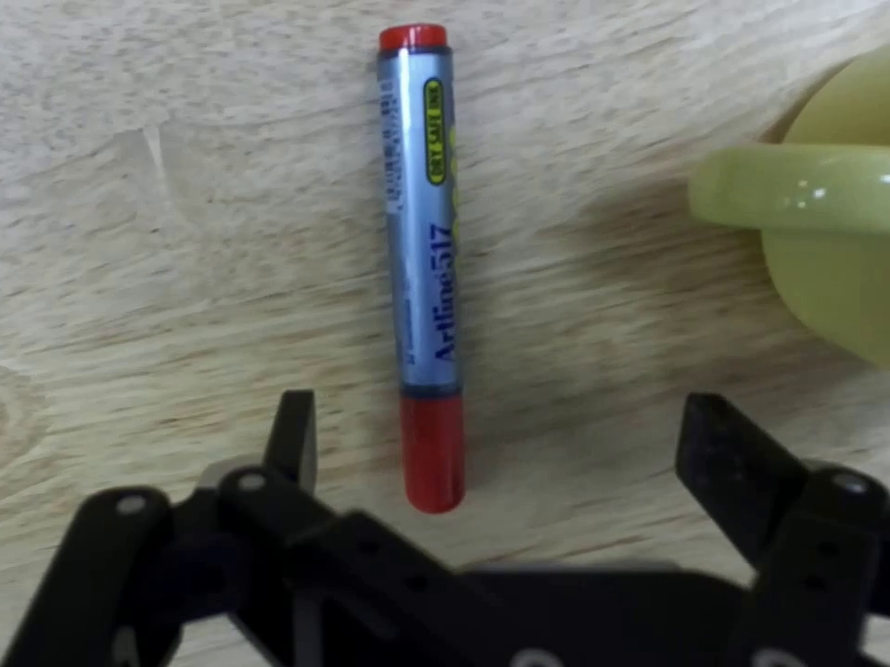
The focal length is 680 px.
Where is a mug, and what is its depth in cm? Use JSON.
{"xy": [850, 191], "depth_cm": 12.1}
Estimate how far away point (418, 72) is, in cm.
15.9
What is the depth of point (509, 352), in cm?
19.9
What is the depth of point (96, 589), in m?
0.089
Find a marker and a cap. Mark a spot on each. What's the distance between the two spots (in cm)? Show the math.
Marker: pixel (413, 47), depth ~ 15.8 cm
Cap: pixel (430, 415), depth ~ 18.3 cm
Offset across the image ~ 8.9 cm
Depth offset = 18.3 - 15.8 = 2.5 cm
Total distance = sqrt(offset across the image**2 + depth offset**2) = sqrt(8.9**2 + 2.5**2) = 9.2 cm
